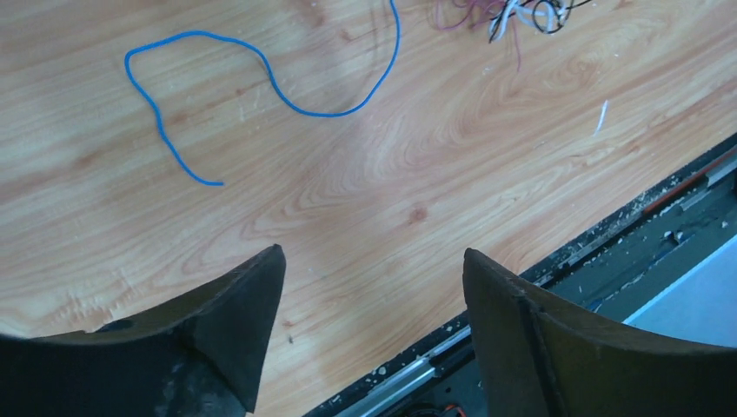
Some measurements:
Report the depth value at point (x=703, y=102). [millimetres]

411

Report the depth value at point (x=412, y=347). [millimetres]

345

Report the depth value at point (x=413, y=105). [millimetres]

275

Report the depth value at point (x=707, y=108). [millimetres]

418

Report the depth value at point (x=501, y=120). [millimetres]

310

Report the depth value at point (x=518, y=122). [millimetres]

317

